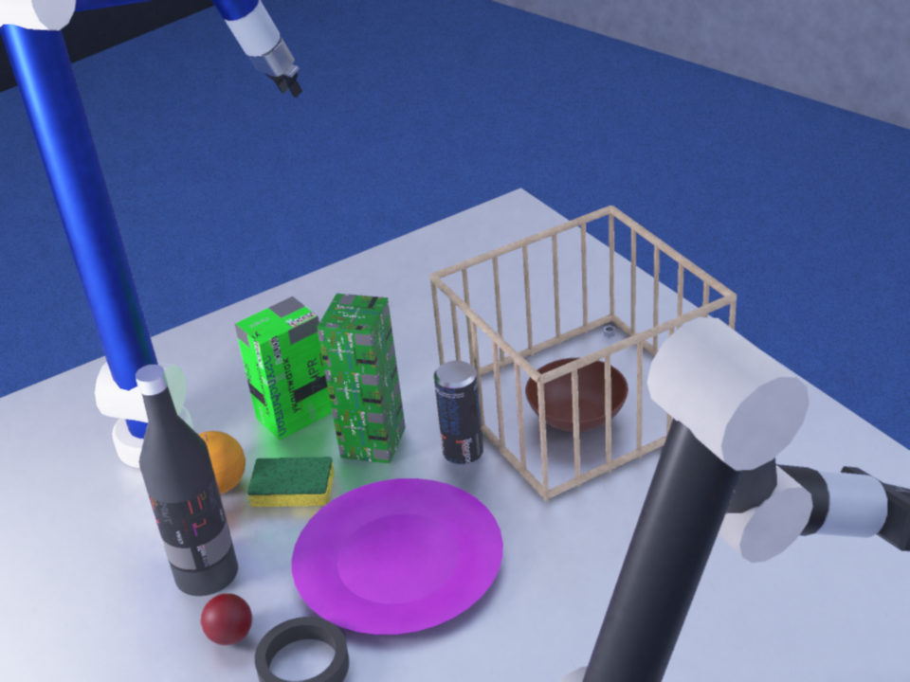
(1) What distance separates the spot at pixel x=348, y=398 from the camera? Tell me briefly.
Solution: It's roughly 1.59 m from the lens.
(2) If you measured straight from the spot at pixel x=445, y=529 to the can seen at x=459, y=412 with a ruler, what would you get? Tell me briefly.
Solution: Roughly 0.14 m in a straight line.
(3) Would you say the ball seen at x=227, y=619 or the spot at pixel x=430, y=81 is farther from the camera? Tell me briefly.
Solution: The spot at pixel x=430, y=81 is more distant.
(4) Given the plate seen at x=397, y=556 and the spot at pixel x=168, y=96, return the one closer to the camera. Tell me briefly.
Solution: Going with the plate seen at x=397, y=556.
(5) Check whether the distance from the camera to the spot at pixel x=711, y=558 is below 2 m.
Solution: Yes
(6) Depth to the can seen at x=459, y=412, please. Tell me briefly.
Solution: About 1.58 m from the camera.
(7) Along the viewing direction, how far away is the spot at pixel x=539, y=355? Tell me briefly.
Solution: Depth: 1.80 m.
